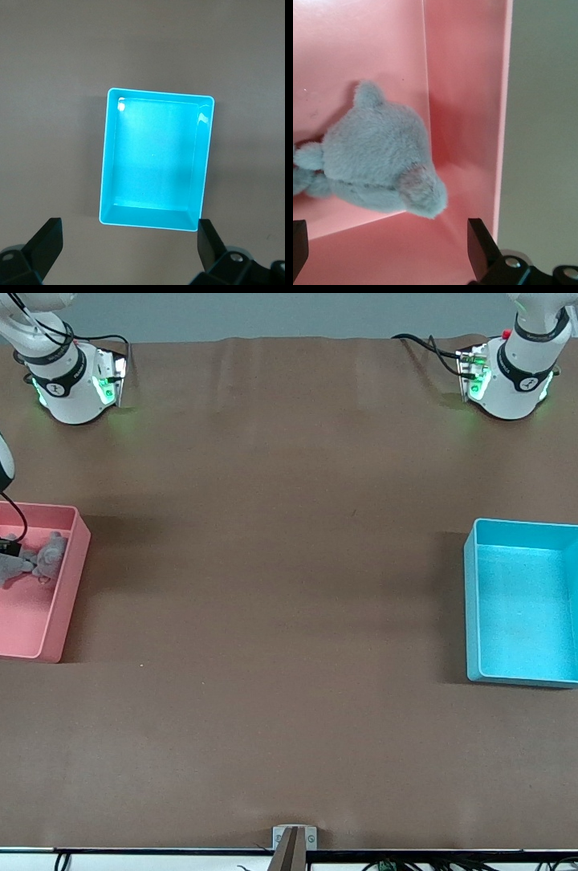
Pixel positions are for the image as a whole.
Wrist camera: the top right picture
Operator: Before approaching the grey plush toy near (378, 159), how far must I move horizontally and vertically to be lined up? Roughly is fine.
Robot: left: 0.01 meters; up: 0.03 meters
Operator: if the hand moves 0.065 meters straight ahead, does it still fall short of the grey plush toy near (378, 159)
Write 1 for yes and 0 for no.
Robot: 0
